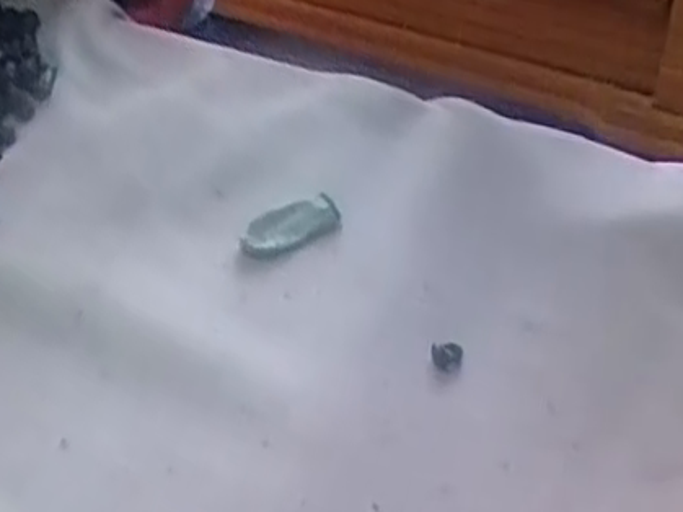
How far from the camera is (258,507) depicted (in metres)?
0.400

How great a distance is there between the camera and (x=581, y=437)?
16.69 inches

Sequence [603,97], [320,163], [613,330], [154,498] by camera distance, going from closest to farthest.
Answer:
1. [154,498]
2. [613,330]
3. [320,163]
4. [603,97]

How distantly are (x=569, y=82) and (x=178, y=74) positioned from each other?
905mm

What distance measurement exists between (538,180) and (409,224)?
8.1 centimetres

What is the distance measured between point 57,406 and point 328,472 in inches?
5.05

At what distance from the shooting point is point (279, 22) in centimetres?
155.6

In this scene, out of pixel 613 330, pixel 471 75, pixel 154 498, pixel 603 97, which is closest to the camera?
pixel 154 498

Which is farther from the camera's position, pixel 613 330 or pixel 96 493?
pixel 613 330

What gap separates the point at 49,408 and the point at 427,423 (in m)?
0.172

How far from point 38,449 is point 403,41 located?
1187 mm

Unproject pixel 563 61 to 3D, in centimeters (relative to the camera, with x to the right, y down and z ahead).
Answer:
(32.0, -28.1, 138.3)

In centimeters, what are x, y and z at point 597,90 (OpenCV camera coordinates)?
(36.1, -23.3, 135.0)

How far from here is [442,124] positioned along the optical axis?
606mm

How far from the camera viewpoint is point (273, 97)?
0.614 metres

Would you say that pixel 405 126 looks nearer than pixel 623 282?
No

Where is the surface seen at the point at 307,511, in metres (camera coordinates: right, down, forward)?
(-0.014, 0.106, 0.401)

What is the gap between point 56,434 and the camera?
0.430m

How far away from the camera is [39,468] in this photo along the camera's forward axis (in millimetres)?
418

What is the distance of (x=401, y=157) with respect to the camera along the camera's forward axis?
0.586 metres

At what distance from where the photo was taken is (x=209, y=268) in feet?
1.665

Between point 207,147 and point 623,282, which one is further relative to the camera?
point 207,147

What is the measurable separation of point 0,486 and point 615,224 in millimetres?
323
